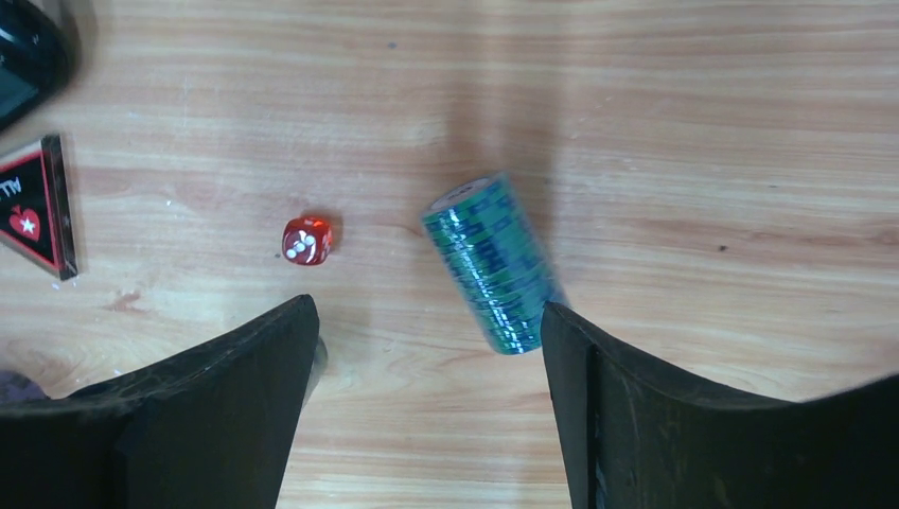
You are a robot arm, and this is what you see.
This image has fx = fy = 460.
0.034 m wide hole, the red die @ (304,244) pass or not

yes

